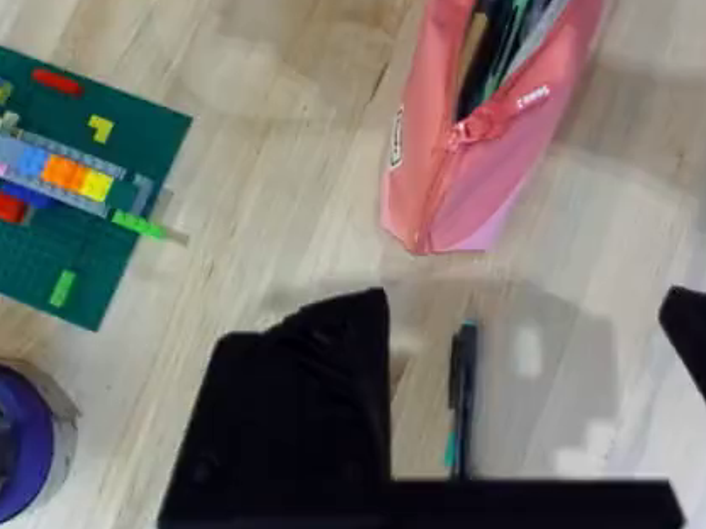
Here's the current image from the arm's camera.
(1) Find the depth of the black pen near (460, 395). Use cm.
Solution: 39.2 centimeters or so.
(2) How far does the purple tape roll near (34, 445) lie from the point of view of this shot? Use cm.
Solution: Close to 37.5 centimeters.
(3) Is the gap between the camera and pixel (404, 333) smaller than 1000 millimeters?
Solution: Yep
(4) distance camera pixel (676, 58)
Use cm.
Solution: Its depth is about 41.4 centimeters.
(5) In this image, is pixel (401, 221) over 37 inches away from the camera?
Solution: Nope
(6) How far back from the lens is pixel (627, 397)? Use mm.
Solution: Looks like 388 millimeters.
